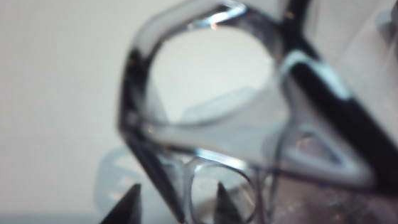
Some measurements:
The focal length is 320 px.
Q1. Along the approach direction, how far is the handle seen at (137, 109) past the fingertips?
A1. 0.059 m

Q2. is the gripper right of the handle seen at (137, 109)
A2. yes

